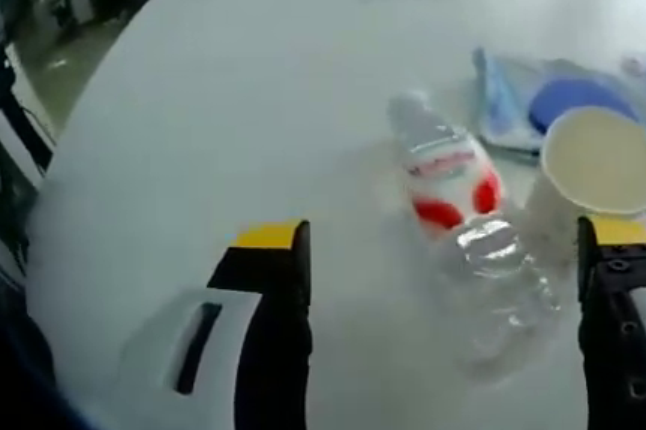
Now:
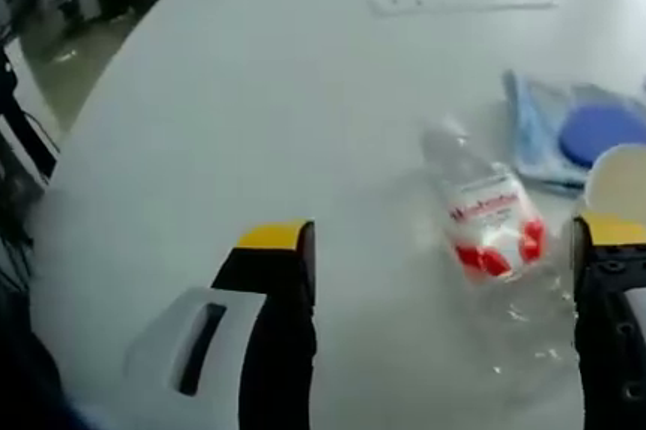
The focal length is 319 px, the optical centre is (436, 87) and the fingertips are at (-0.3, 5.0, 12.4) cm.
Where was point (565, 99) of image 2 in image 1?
[539, 75]
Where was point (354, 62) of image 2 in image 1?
[336, 46]
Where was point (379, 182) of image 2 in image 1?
[352, 151]
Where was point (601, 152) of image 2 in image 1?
[558, 116]
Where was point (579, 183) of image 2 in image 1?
[541, 149]
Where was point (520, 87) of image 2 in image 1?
[489, 62]
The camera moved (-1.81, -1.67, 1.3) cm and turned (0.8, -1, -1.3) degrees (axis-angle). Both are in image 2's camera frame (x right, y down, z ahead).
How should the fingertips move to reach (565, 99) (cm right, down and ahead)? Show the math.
In image 1: (539, 75)
Lens distortion: too large to triangulate
Estimated depth ≈ 28.3 cm
Right of the camera ≈ 12.2 cm
Down from the camera ≈ 1.1 cm
Offset = (right, down, depth) − fingertips = (12.2, 1.1, 28.3) − (-0.3, 5.0, 12.4) = (12.5, -3.9, 15.9) cm
If I closed now, would that point be between the fingertips? no
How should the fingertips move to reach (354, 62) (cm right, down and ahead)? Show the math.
In image 1: (336, 46)
Lens distortion: too large to triangulate
Estimated depth ≈ 32.6 cm
Right of the camera = (x − centre x) × depth / focal length = (354 − 436) × 32.6 / 319 = -8.4 cm
Down from the camera = (y − centre y) × depth / focal length = (62 − 87) × 32.6 / 319 = -2.6 cm
Offset = (right, down, depth) − fingertips = (-8.4, -2.6, 32.6) − (-0.3, 5.0, 12.4) = (-8.1, -7.6, 20.2) cm
If I closed now, would that point be between the fingertips? no
